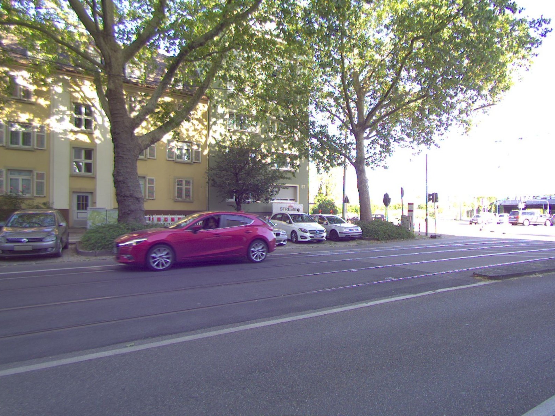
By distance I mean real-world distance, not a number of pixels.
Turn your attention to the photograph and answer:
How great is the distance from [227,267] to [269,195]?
22.7 m

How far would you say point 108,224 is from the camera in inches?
552

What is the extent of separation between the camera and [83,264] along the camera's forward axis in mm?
9163

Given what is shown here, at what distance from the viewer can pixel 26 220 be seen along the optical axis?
42.4 feet

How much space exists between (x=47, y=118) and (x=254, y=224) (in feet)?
66.6

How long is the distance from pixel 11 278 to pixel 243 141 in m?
23.4

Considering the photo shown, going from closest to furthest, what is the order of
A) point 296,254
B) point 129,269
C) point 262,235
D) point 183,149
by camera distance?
1. point 129,269
2. point 262,235
3. point 296,254
4. point 183,149

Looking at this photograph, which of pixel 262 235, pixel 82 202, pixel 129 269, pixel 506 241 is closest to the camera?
pixel 129 269

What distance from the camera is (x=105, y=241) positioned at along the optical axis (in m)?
12.8

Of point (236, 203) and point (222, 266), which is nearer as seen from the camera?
point (222, 266)

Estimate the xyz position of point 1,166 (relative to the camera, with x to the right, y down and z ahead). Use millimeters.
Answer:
(-16908, -2451, 21779)

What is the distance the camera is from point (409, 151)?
1023 inches

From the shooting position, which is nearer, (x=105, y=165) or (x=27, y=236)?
(x=27, y=236)

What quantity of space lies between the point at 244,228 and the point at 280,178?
21.9 metres

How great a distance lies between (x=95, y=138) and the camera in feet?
79.3

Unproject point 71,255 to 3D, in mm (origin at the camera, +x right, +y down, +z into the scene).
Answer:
(-6966, 1542, 11878)

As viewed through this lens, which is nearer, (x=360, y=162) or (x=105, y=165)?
(x=360, y=162)

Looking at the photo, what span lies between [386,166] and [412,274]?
19206 mm

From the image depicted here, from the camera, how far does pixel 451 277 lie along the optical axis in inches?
281

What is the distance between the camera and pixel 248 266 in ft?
28.6

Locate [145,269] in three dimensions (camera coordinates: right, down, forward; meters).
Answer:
(-3.18, 1.43, 8.38)

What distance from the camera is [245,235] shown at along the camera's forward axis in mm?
9671

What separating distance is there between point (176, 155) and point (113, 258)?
74.1 ft
